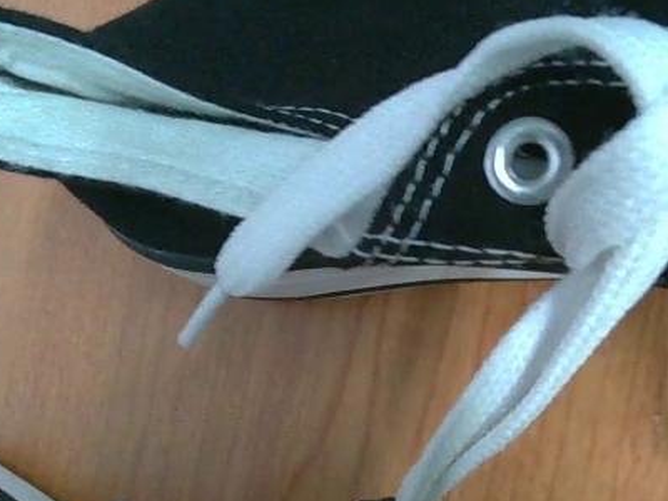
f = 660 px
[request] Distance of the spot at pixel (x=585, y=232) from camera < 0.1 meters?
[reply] yes
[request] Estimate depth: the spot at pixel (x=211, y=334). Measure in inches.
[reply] about 6.0 inches
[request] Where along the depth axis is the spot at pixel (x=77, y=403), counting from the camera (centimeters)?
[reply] about 16.7 centimeters
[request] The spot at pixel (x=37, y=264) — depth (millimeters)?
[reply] about 182 millimeters
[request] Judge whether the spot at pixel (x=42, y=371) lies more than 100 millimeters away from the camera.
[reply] yes
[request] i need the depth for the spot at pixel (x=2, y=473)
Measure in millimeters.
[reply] about 162 millimeters
